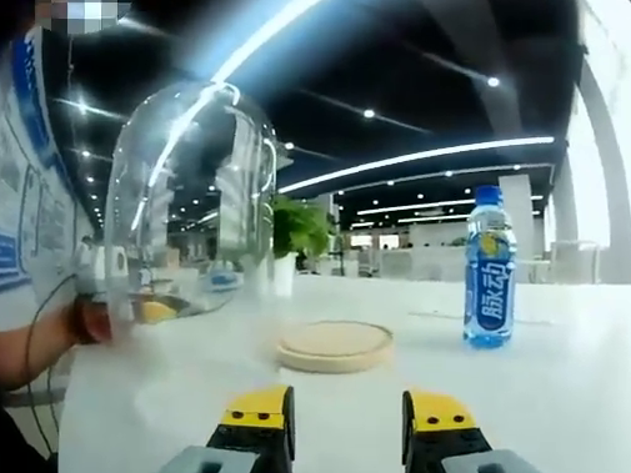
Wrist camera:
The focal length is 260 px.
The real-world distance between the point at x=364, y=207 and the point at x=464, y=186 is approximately 2.04 metres.
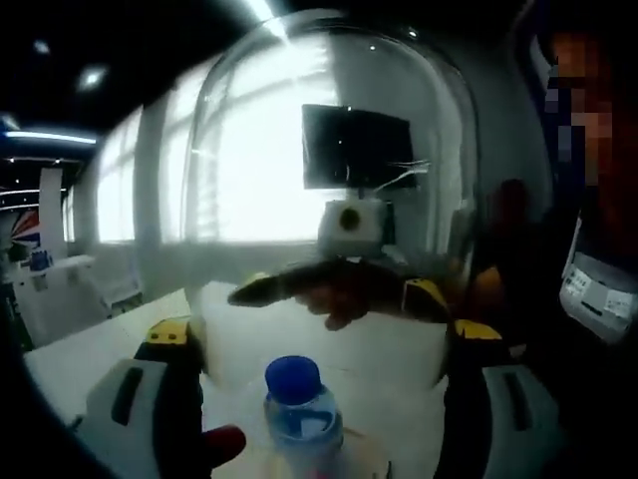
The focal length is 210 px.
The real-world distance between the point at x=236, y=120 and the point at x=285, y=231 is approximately 0.94 metres.
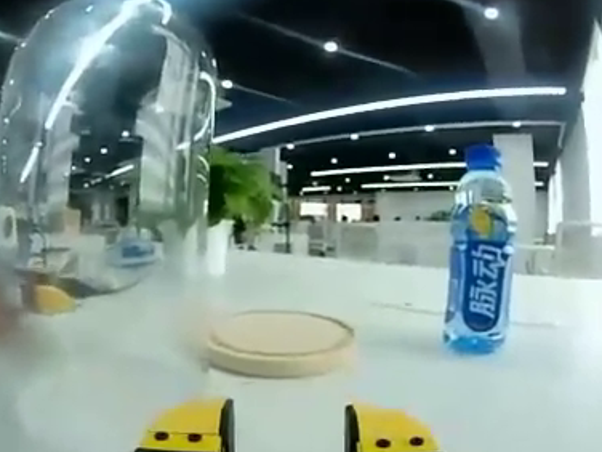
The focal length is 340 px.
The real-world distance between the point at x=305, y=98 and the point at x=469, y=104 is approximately 2.20 metres.
